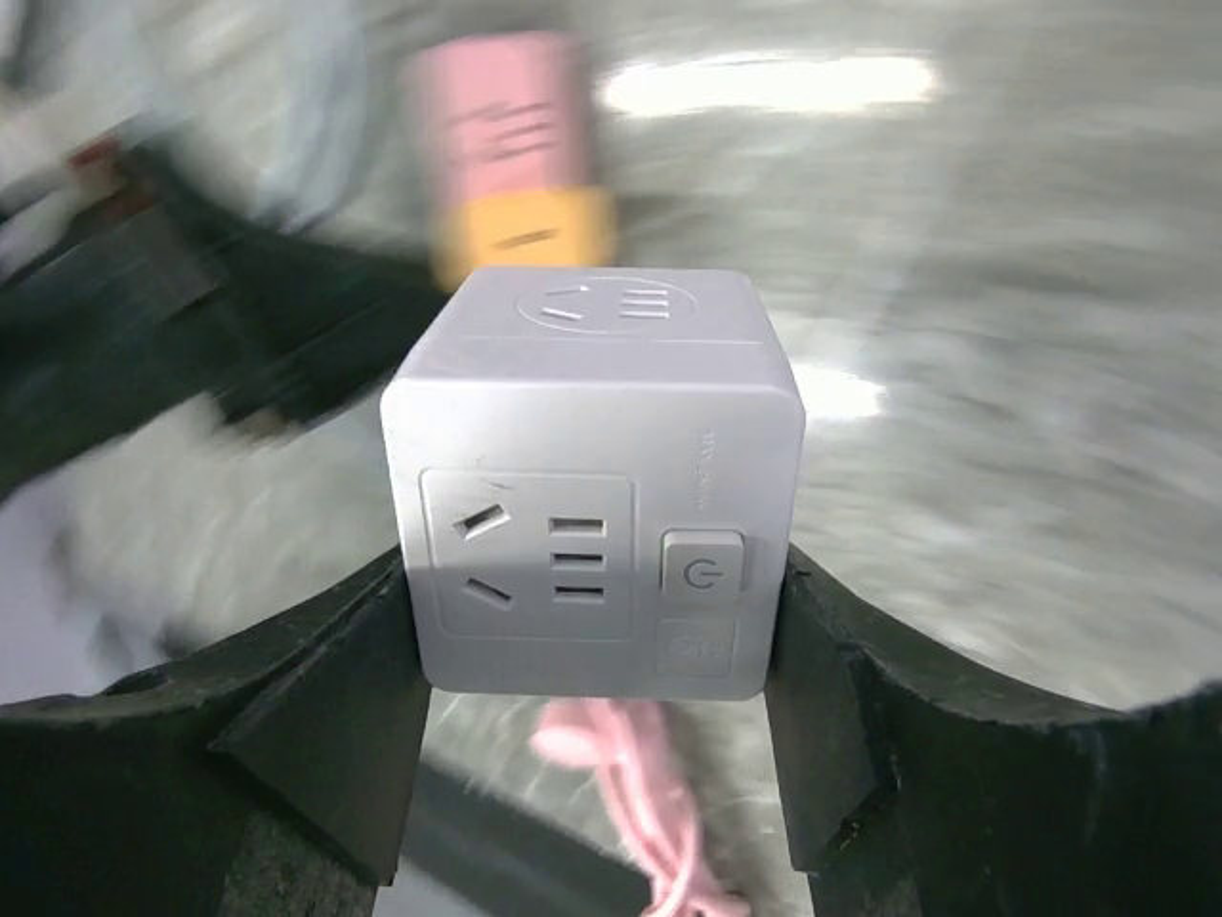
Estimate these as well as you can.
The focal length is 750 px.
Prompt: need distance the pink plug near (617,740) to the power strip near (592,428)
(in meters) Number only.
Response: 0.282

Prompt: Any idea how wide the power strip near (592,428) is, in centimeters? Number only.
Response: 5.7

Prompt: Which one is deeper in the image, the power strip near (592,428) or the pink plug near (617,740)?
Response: pink plug

